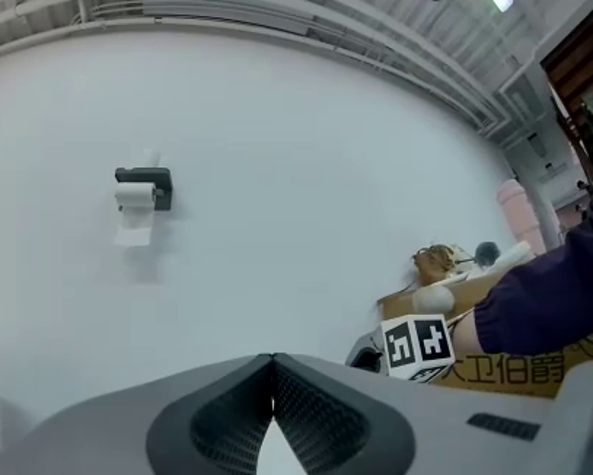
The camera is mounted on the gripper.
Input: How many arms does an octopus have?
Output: Eight arms
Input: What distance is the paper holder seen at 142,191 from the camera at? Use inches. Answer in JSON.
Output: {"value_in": 20.2}
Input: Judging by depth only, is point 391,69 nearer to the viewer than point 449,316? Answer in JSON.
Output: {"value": false}
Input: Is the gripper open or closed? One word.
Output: Closed
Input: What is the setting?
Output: It is an indoor space with a large plain white surface and pipes along the ceiling.
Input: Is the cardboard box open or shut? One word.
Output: Open
